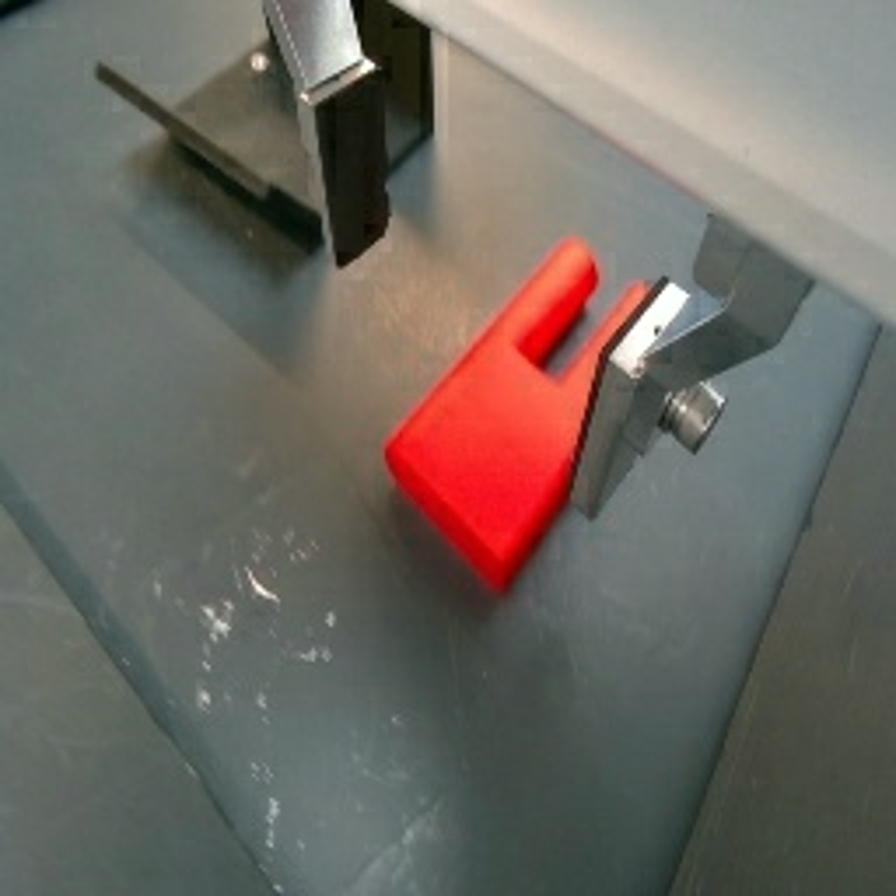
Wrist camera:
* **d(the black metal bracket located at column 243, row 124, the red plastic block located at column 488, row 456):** 8.0 in.
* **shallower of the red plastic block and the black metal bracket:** The red plastic block.
